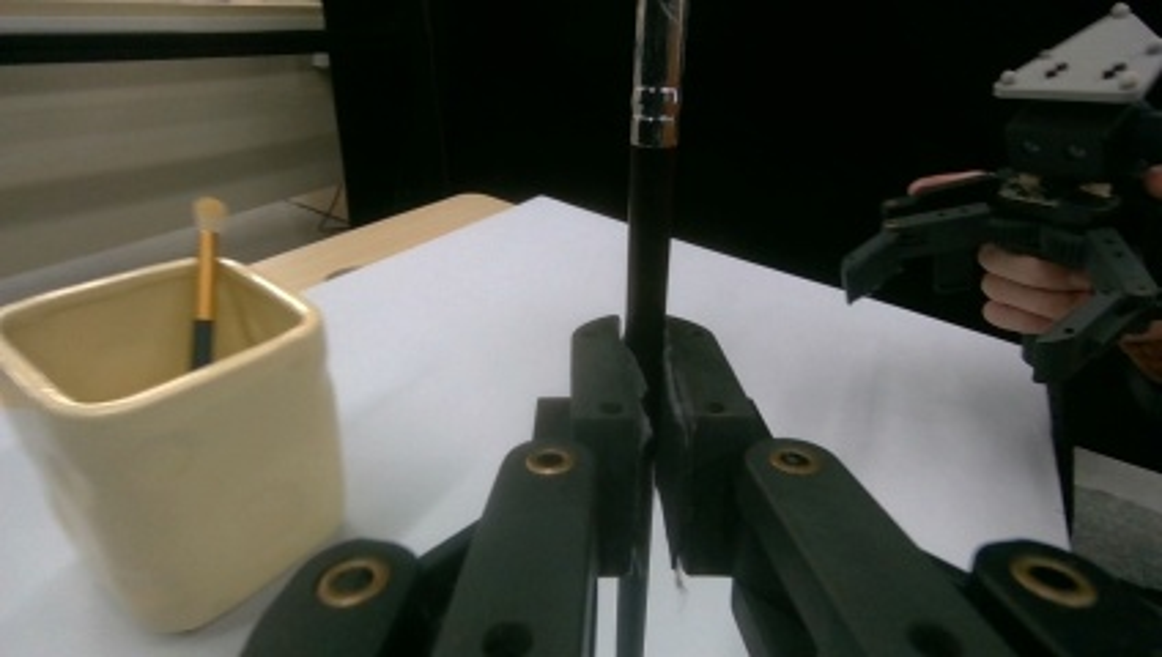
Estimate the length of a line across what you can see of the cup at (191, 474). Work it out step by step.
Real size ≈ 13.1 cm
Opposite edges: (137, 269), (227, 608)
Apparent size = √((227 − 137)² + (608 − 269)²) = 351 px
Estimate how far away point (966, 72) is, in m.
0.805
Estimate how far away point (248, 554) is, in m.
0.217
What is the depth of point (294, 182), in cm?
168.7
